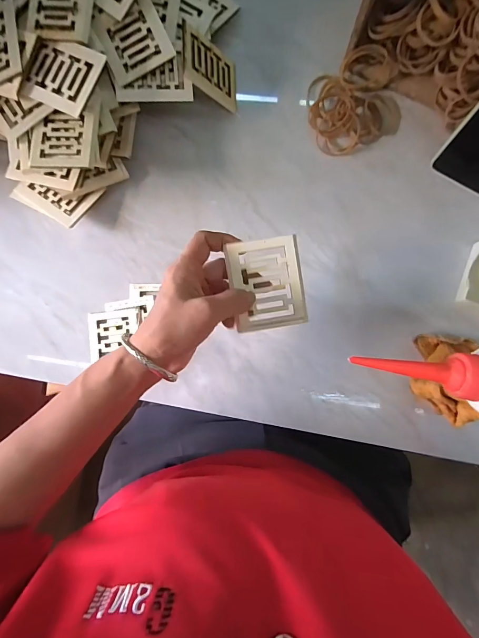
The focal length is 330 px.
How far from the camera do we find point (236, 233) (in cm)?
39.6

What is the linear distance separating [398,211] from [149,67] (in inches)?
12.51

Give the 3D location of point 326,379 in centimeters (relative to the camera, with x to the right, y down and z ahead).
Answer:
(10.1, 7.0, 38.2)

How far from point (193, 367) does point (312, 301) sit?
6.31 inches

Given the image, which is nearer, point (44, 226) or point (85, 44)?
point (85, 44)

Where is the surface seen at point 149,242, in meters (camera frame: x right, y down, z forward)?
(-0.110, -0.094, 0.404)

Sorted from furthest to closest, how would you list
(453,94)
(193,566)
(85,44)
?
(453,94) → (85,44) → (193,566)

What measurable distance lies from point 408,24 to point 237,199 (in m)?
0.251

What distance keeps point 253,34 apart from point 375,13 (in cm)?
14.3

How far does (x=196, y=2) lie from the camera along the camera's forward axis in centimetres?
37.8

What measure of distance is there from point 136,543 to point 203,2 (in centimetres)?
54.4

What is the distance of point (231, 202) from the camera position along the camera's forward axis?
0.404m

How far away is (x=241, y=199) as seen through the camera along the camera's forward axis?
40.5cm

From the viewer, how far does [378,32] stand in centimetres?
35.9

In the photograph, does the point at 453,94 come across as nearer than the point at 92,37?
No

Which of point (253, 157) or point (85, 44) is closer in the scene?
point (85, 44)

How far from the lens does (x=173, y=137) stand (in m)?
0.409

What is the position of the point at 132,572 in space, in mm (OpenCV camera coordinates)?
(-65, 154, 200)

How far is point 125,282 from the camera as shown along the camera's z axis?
39.8 cm

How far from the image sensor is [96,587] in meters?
0.195

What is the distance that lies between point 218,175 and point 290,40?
0.190 m

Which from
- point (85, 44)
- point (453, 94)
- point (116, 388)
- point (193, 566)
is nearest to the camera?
point (193, 566)

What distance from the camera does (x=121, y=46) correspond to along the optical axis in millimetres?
343
